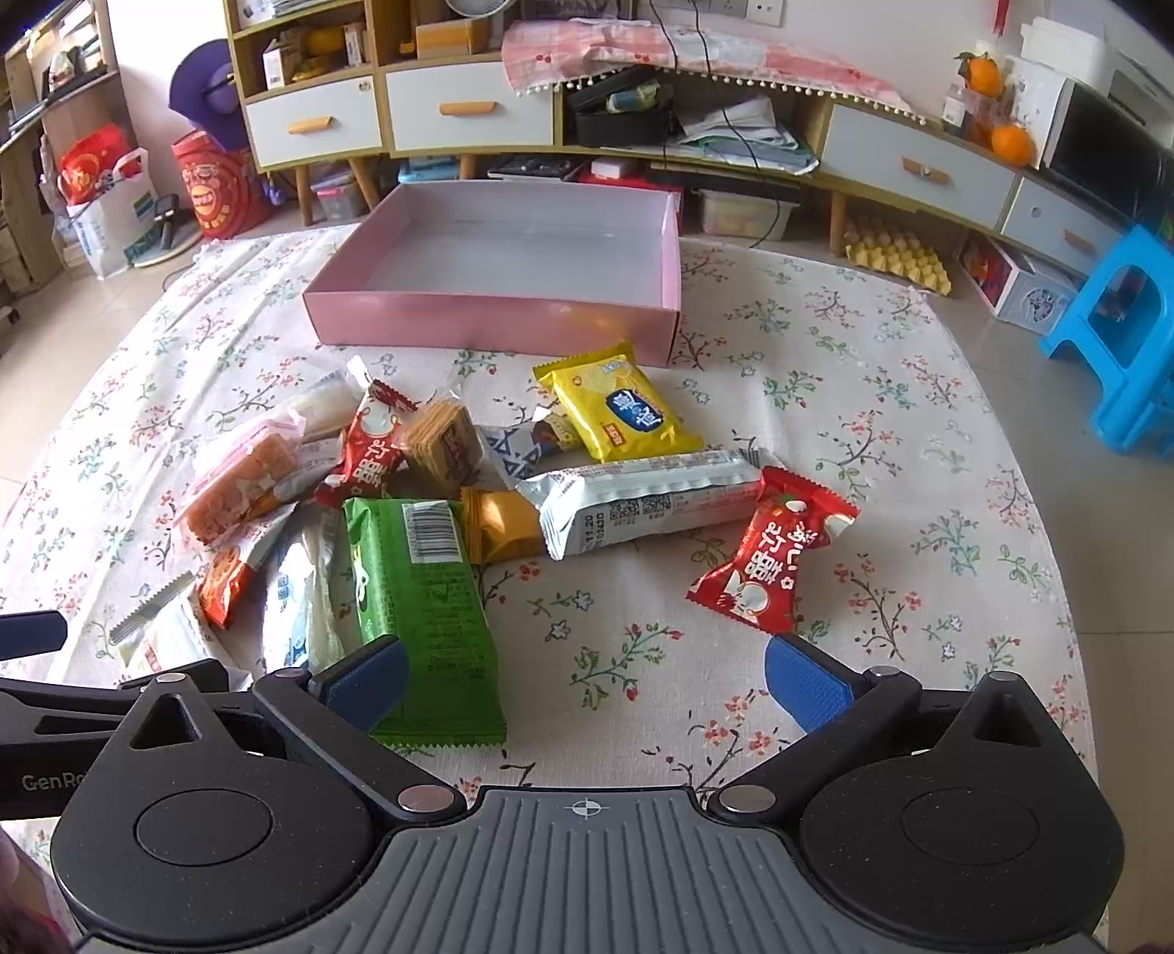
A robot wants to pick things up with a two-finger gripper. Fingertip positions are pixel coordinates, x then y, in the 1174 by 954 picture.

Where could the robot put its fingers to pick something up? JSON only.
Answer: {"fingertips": [[686, 442], [687, 582]]}

